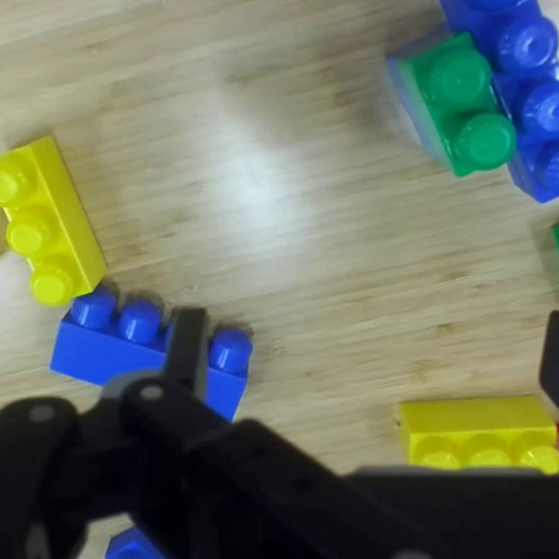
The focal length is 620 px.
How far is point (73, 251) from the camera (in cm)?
37.5
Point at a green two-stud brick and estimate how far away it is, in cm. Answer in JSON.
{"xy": [442, 74], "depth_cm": 27.6}
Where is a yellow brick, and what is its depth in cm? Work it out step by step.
Location: (28, 187)
Endpoints: (12, 150), (74, 296)
Span in the image = sqrt((74 - 12)^2 + (296 - 150)^2) = 159 px
Real span: about 9.1 cm
Distance from the camera = focal length * real span / span in the image = 620 * 9.1 / 159 = 35.5 cm
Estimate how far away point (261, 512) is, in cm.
8.3
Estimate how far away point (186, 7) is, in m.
0.358
